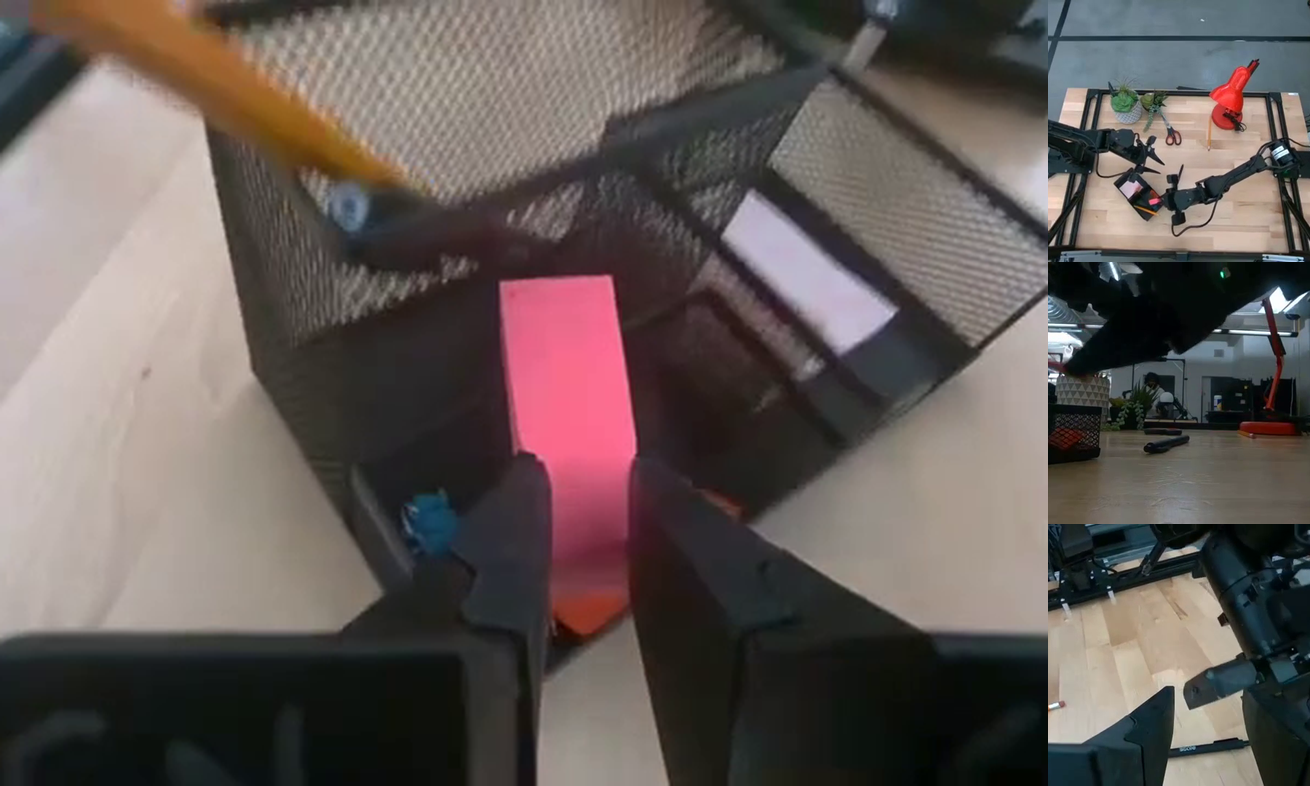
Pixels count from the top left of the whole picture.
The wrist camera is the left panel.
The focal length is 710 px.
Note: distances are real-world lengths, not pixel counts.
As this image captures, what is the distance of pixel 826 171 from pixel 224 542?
0.229 m

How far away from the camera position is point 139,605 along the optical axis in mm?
150

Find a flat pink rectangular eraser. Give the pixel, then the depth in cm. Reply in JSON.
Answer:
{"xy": [568, 415], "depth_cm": 11.0}

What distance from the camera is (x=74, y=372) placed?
0.176m

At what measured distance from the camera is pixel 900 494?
0.208 meters

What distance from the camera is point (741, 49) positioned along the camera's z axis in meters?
0.140

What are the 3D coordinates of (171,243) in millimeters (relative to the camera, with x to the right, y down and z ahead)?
(-104, -44, 205)

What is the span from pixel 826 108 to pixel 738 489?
0.492ft

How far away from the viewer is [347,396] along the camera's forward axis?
0.435 feet

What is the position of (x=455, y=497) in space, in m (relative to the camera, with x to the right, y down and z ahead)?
(-0.017, 0.025, 0.171)

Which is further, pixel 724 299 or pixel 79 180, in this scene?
pixel 79 180

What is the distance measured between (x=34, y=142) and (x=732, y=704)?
25.3 centimetres

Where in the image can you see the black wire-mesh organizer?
[540,132]

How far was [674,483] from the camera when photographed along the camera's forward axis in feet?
0.316

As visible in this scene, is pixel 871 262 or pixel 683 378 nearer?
pixel 683 378

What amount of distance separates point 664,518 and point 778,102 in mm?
86

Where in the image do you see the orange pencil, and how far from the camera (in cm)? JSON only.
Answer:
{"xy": [193, 81], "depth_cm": 7.0}

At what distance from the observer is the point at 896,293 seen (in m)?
0.241

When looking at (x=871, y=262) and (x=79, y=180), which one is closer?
(x=79, y=180)

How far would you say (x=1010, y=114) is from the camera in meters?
0.351
